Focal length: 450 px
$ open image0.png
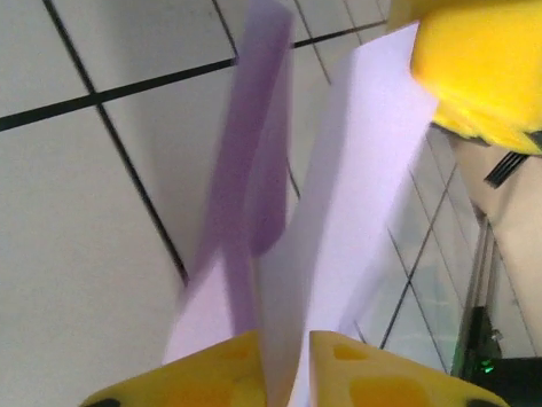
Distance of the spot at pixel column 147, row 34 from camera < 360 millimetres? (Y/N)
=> Y
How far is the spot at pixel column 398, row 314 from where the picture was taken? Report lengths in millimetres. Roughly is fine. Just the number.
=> 332
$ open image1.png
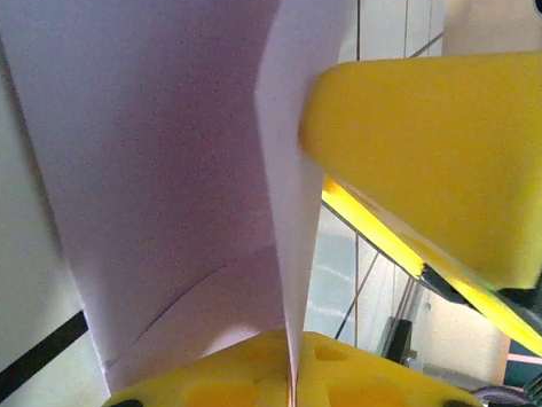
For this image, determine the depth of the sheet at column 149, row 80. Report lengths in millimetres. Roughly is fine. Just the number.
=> 70
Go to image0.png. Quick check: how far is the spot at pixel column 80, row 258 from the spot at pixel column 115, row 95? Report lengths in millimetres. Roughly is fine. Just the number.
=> 64
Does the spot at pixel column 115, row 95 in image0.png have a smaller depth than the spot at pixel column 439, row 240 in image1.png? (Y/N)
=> N
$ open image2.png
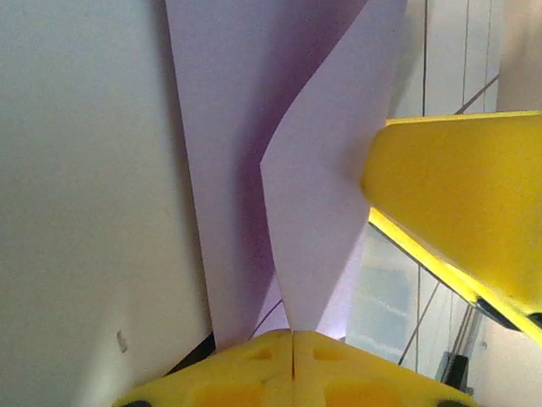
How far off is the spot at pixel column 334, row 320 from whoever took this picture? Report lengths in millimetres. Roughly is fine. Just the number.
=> 106
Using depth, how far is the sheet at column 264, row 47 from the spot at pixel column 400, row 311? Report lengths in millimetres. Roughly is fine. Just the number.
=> 160
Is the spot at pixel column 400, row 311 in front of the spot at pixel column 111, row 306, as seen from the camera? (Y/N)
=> N
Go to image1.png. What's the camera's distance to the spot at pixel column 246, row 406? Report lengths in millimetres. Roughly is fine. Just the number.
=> 73
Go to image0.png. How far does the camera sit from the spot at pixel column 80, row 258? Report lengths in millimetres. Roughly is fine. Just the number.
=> 146
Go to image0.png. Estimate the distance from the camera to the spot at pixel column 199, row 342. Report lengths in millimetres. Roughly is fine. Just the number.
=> 177
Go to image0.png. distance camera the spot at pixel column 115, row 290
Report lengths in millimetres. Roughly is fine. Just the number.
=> 154
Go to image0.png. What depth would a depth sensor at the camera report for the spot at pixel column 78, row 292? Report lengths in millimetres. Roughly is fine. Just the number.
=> 144
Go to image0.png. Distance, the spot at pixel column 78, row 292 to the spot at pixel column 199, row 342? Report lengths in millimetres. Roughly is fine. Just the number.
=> 54
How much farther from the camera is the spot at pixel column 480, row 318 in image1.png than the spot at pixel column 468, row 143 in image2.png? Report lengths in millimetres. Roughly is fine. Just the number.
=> 531
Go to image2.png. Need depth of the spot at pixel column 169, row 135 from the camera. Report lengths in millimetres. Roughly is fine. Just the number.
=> 73
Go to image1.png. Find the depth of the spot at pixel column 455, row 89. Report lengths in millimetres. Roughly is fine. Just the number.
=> 60
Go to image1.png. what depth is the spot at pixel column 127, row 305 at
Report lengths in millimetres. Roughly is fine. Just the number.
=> 78
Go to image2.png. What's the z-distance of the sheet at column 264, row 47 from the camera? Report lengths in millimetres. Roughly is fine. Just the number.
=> 90
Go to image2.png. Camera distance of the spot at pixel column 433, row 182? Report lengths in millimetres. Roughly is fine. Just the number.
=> 80
